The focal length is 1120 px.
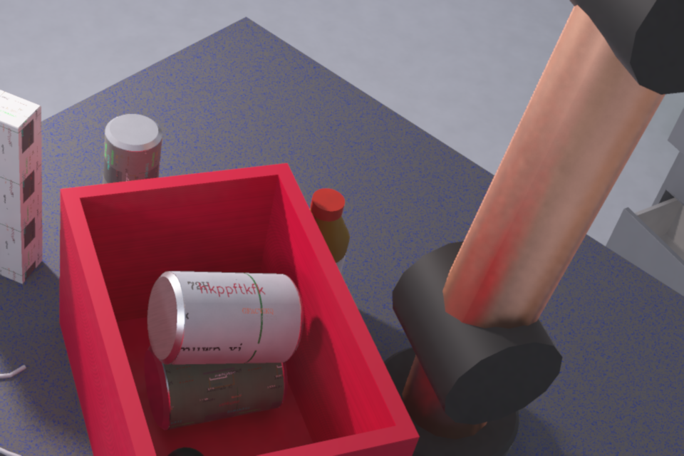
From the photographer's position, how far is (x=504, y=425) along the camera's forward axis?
100.6 cm

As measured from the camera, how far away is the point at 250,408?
0.968m

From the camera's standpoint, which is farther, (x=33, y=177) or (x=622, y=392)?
(x=622, y=392)

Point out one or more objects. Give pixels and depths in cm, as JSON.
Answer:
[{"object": "can", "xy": [224, 318], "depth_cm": 87.9}]

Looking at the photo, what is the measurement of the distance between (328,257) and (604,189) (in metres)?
0.242

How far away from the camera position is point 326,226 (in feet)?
3.336

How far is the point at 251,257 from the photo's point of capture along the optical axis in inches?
41.52

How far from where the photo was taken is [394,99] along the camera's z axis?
2.834 meters

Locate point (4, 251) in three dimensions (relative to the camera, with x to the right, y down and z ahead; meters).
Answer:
(-0.314, 0.022, 1.045)

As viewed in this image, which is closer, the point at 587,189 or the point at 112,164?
the point at 587,189

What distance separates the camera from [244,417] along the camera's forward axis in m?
1.001

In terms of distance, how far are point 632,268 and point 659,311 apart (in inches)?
2.43

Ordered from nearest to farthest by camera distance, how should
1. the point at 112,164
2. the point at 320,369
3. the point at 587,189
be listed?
the point at 587,189
the point at 320,369
the point at 112,164

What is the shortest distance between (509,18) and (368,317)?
2246mm

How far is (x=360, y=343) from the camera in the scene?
865 mm

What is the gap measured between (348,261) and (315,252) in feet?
0.794

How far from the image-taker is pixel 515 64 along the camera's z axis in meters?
3.044

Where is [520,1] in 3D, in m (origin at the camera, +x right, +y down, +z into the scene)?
(0.523, -0.665, 3.284)
